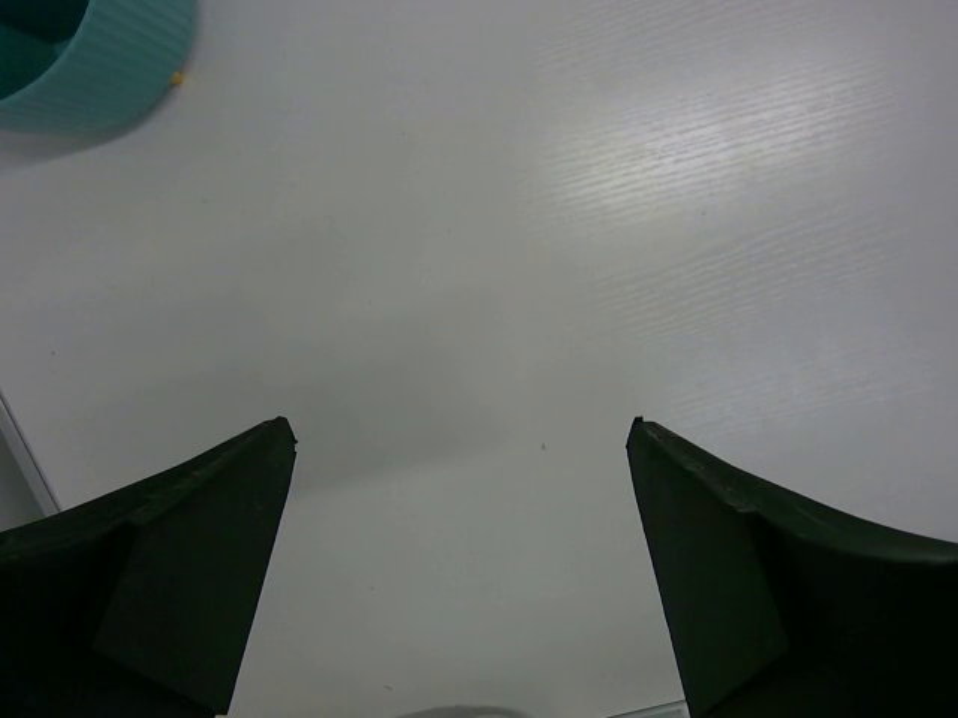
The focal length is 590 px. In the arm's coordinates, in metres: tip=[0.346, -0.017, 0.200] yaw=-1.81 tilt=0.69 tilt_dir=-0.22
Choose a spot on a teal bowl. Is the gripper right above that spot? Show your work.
Teal bowl: pixel (105, 68)
Spot straight below the gripper: (477, 331)
Gap right in the image ≈ -0.150 m
Gap up in the image ≈ 0.122 m
Image right, in the arm's axes = (cos(yaw), sin(yaw)) = (cos(-1.81), sin(-1.81)) = (-0.237, -0.972)
Image up, in the arm's axes = (-sin(yaw), cos(yaw)) = (0.972, -0.237)
Move = gap right × image right + gap up × image up = -0.150 × (-0.237, -0.972) + 0.122 × (0.972, -0.237) = (0.154, 0.117) m
Goal = tip + move = (0.346, -0.017) + (0.154, 0.117) = (0.500, 0.100) m
Distance to move = √(0.154² + 0.117²) = 0.193 m
Lined up (within 0.02 m)? 0.193 ≥ 0.02, so no
